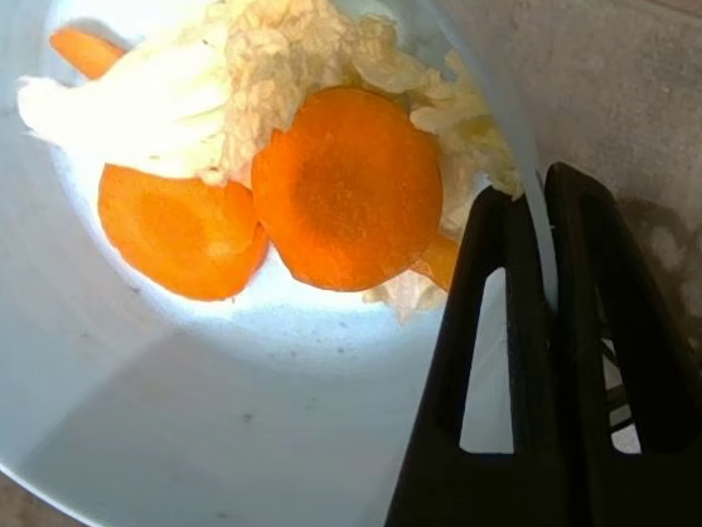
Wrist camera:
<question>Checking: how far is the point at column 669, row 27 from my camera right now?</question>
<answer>0.678 m</answer>
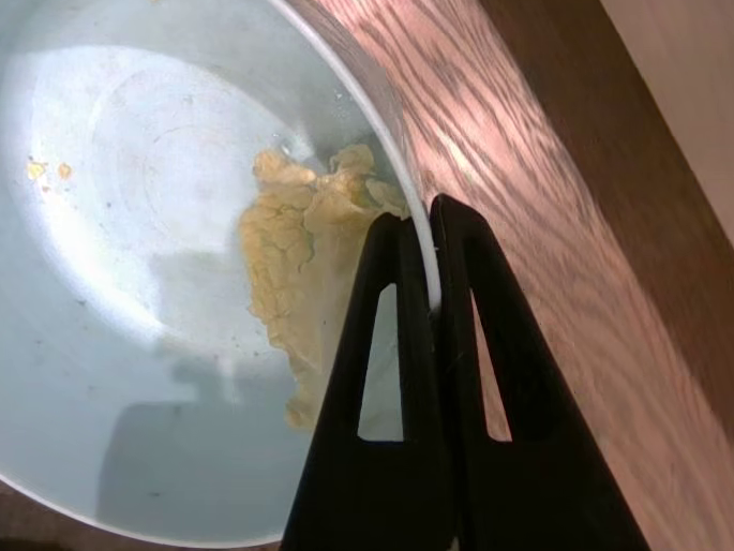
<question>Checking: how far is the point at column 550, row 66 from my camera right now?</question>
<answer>0.592 m</answer>
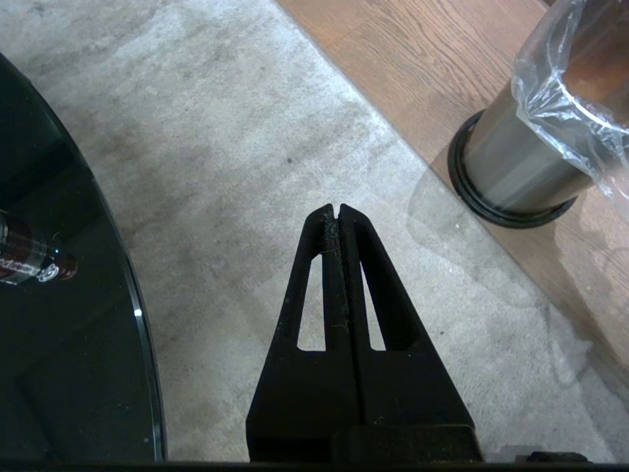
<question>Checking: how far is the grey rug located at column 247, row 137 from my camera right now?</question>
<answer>0.809 m</answer>
